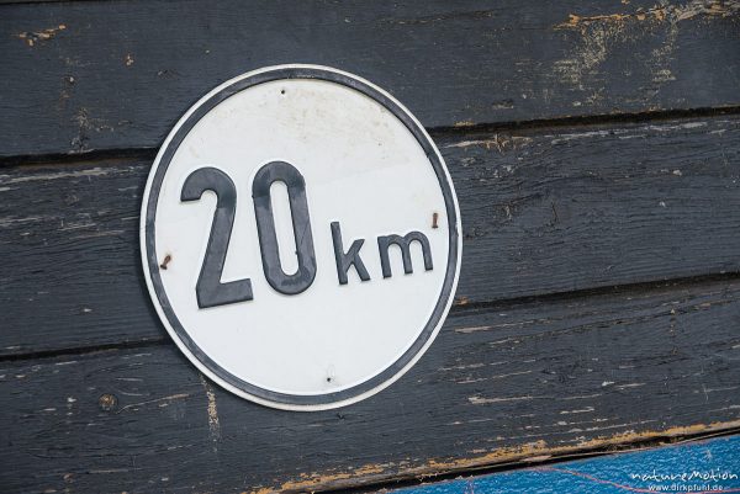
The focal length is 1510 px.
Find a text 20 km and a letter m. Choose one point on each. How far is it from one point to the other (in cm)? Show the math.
Text 20 km: at (269, 238), depth ~ 86.8 cm
Letter m: at (403, 251), depth ~ 89.2 cm
Offset across the image ~ 7.8 cm
Depth offset = 89.2 - 86.8 = 2.4 cm
Total distance = sqrt(offset across the image**2 + depth offset**2) = sqrt(7.8**2 + 2.4**2) = 8.2 cm
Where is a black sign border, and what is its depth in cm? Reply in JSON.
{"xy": [450, 217], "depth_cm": 90.2}
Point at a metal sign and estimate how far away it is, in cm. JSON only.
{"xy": [301, 238], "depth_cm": 87.4}
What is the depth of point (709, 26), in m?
0.960
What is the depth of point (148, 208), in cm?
84.9
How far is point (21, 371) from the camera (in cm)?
83.7
